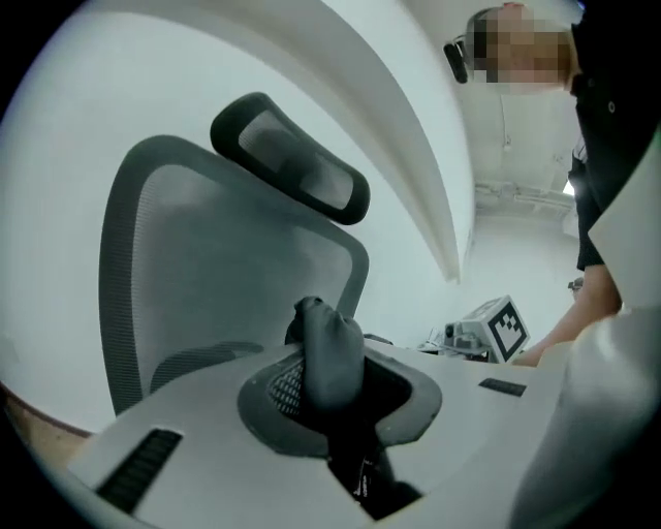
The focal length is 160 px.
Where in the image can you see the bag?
[329, 351]

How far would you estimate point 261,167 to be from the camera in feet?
0.783

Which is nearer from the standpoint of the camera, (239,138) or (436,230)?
(239,138)

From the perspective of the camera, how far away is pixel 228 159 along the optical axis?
19.7 cm

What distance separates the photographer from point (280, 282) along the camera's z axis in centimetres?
27.7

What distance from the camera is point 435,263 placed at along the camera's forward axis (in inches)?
49.08

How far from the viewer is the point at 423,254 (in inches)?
38.12

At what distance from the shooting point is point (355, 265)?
41.3cm

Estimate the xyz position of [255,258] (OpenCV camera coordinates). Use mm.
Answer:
(-127, -8, 246)

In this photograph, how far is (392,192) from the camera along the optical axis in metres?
0.595

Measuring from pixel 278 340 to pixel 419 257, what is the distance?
949 millimetres

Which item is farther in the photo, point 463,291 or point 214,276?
point 463,291

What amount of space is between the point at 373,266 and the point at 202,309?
52.5cm

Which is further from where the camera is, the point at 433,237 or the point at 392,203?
the point at 433,237

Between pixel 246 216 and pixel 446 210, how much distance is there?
991mm

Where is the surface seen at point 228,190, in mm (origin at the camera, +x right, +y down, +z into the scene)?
(-163, -116, 208)

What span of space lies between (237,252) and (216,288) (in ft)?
0.212

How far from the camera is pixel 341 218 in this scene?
36.0 centimetres
